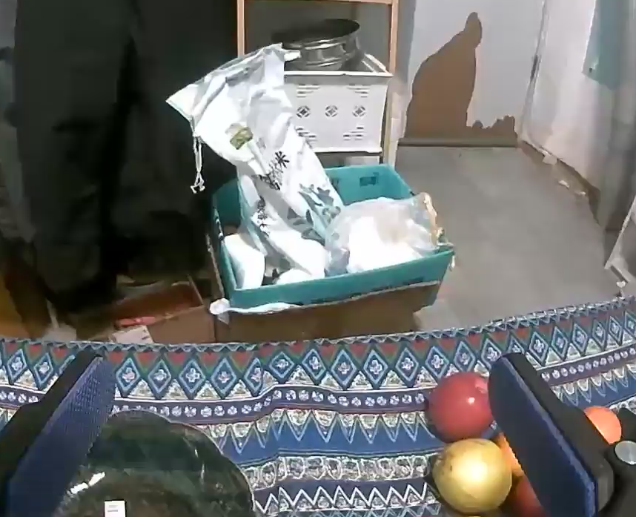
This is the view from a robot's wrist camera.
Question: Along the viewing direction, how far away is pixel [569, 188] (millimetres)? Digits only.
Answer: 1653

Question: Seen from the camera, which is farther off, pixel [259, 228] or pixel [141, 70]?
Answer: pixel [259, 228]

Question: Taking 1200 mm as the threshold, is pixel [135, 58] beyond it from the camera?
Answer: no

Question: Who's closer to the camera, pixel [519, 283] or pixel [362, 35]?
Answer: pixel [362, 35]

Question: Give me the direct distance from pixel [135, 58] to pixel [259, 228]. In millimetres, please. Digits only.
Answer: 313

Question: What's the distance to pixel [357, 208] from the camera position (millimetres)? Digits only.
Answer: 687

